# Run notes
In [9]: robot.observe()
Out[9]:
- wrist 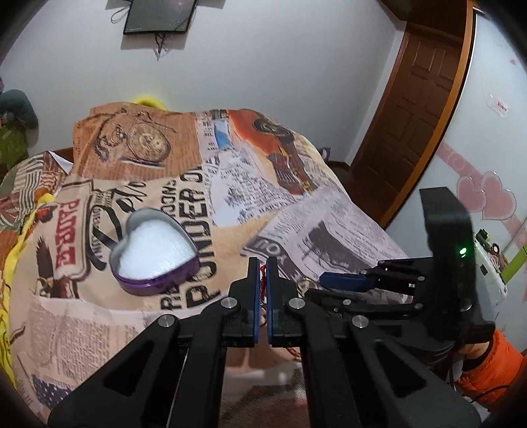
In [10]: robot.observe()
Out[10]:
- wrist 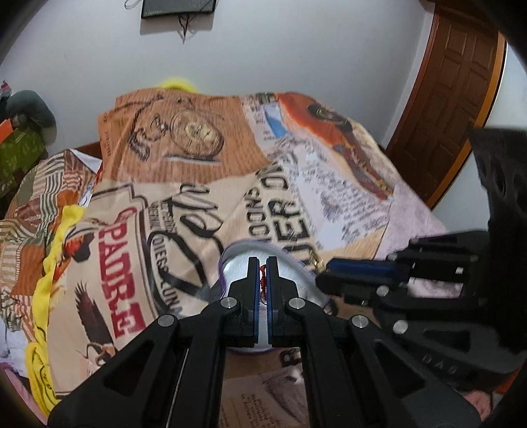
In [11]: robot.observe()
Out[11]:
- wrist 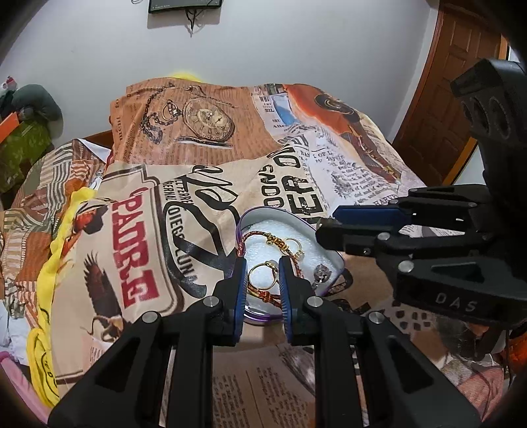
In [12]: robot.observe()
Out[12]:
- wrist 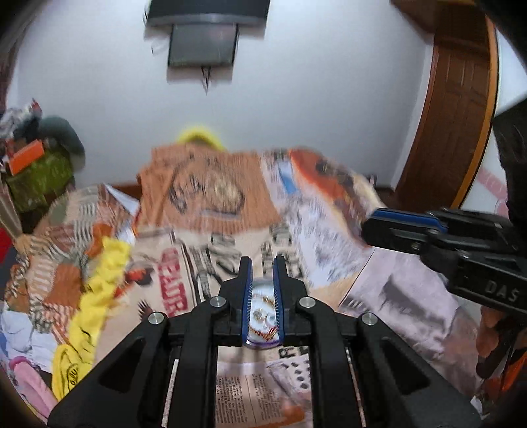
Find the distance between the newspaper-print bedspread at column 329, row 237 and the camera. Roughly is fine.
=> 42 centimetres.
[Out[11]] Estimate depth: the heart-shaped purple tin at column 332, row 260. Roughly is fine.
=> 17 centimetres.
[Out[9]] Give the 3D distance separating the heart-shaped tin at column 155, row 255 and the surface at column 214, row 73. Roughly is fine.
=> 132 centimetres.
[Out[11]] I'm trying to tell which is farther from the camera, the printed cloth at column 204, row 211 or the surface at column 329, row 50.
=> The surface at column 329, row 50.
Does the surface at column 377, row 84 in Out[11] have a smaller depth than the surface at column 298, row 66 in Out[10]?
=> Nope.
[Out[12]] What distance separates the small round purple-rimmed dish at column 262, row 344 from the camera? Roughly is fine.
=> 22 centimetres.
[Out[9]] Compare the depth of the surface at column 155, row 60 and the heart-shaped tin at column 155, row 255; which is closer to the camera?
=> The heart-shaped tin at column 155, row 255.
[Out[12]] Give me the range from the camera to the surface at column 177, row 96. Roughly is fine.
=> 105 centimetres.
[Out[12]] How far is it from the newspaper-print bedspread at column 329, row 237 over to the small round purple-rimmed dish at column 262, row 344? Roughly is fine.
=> 27 centimetres.
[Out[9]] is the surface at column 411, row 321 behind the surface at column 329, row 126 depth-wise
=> Nope.
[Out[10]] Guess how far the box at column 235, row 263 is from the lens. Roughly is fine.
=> 18 centimetres.
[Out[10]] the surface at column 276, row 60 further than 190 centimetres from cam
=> Nope.
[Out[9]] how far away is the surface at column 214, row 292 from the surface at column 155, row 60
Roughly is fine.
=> 135 centimetres.
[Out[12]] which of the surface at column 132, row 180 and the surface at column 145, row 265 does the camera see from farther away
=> The surface at column 132, row 180.
